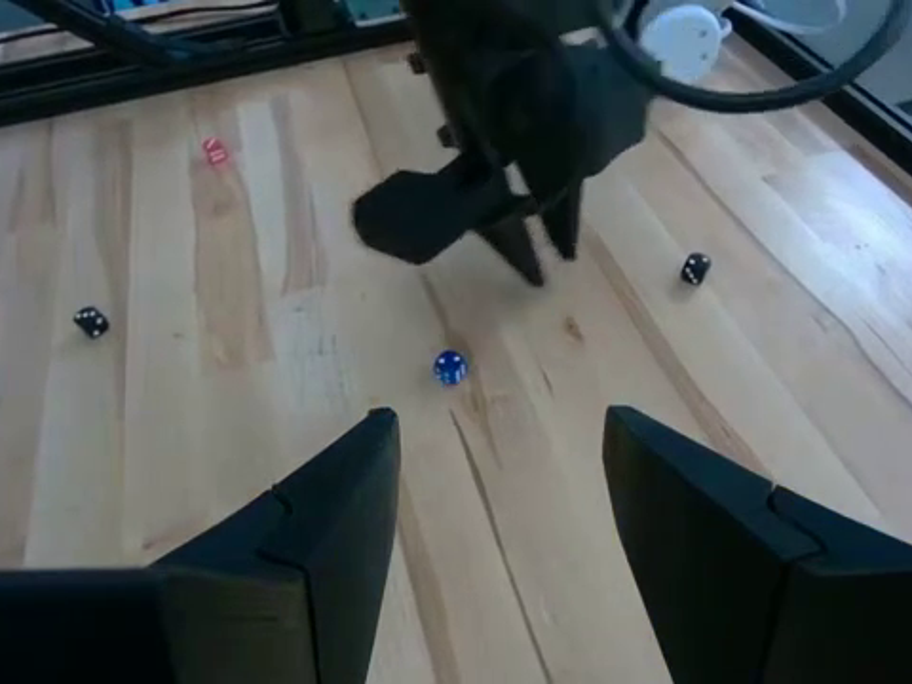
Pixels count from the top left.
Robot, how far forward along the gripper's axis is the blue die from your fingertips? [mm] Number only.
223

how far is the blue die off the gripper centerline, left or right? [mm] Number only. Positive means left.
15

